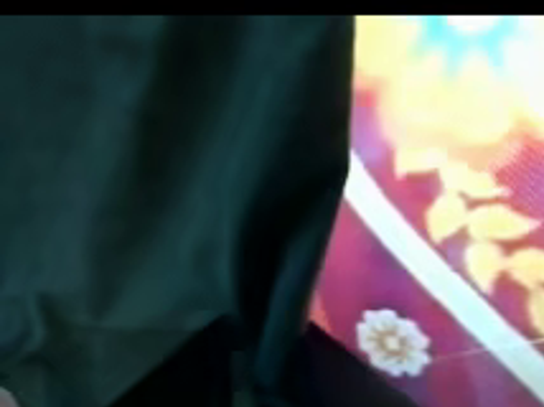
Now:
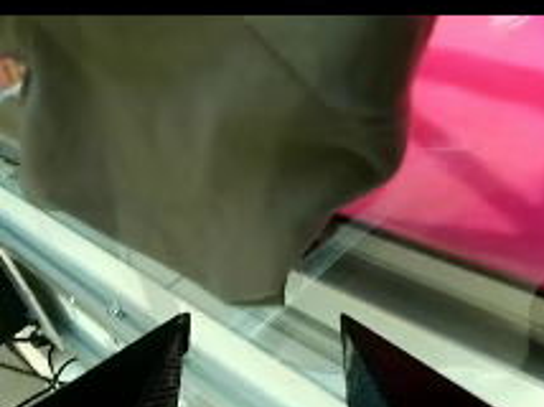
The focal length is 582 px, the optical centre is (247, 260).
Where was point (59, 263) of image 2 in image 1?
out of view
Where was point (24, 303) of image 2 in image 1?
out of view
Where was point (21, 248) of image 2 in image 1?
out of view
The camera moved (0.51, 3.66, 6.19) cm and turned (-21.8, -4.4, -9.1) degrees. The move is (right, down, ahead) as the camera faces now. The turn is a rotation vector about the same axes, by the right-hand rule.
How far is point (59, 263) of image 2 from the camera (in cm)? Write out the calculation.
Same point in image 1: out of view, so can't triangulate
Depth ≈ 47.7 cm
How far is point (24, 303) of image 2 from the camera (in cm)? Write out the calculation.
Same point in image 1: out of view, so can't triangulate
Depth ≈ 63.1 cm
